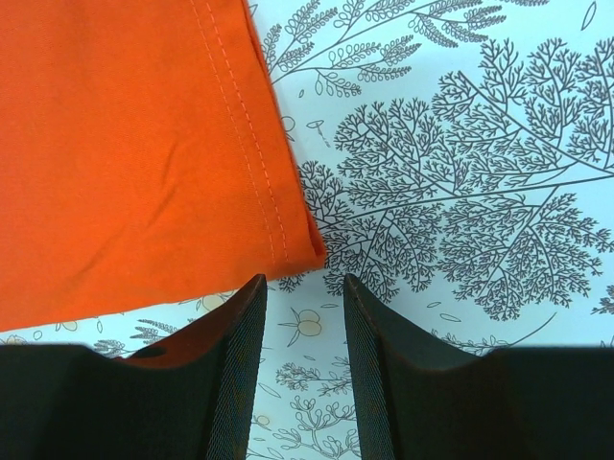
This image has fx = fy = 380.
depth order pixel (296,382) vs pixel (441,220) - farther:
pixel (296,382)
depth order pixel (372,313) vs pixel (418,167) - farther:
pixel (418,167)
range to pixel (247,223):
16.2 centimeters
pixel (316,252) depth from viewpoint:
16.1 centimeters
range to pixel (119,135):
15.6 centimeters
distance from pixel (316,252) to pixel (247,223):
3.2 centimeters
